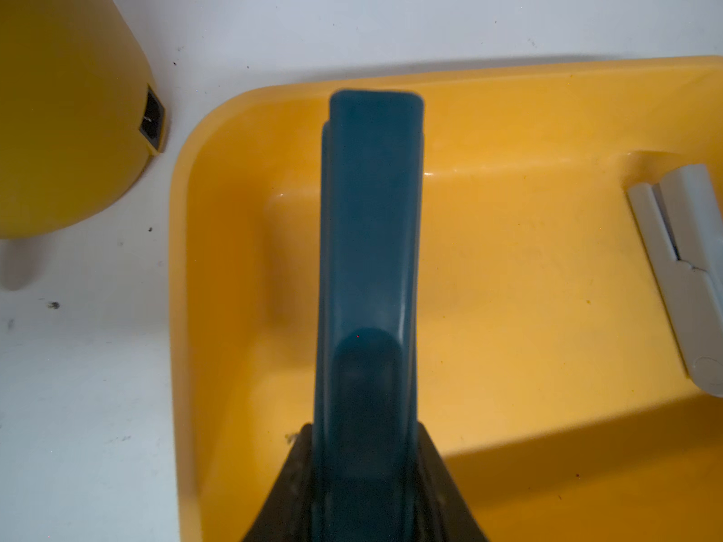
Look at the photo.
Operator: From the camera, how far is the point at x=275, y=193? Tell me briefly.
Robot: 7.8 in from the camera.
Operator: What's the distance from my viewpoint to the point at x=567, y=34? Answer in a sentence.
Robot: I'd say 10.3 in.
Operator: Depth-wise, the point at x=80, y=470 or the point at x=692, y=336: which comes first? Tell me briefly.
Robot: The point at x=80, y=470, I think.
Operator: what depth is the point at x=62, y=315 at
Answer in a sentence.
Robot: It's 7.2 in away.
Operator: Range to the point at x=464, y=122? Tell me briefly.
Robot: Around 7.3 in.
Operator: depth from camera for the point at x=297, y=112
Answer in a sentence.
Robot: I'd say 6.0 in.
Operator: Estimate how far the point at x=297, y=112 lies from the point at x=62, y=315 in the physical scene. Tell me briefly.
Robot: About 7.1 in, straight-line.
